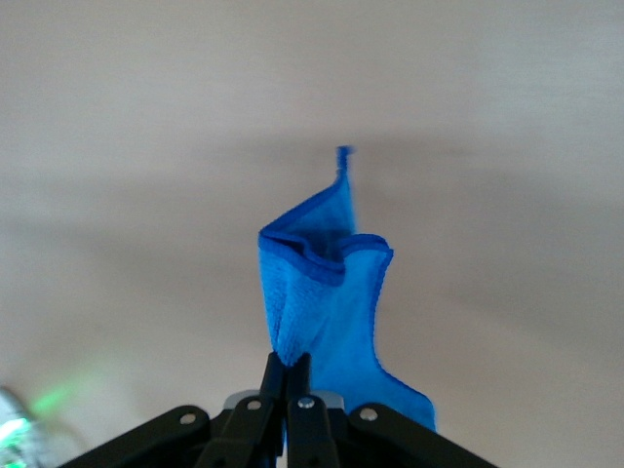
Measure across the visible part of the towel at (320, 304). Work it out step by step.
True span ≈ 4.8 cm
Opposite edges: (267, 319), (381, 289)
Span in pixels = √((381 - 267)² + (319 - 289)²) = 118 px
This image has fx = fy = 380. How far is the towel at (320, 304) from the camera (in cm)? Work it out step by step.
Distance = focal length × true span / span in pixels = 380 × 4.8 / 118 = 15.5 cm
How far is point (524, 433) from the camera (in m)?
0.403
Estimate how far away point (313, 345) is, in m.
0.149
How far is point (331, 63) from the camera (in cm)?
37.9
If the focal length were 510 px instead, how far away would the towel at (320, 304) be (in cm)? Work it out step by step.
Distance = focal length × true span / span in pixels = 510 × 4.8 / 118 = 20.7 cm
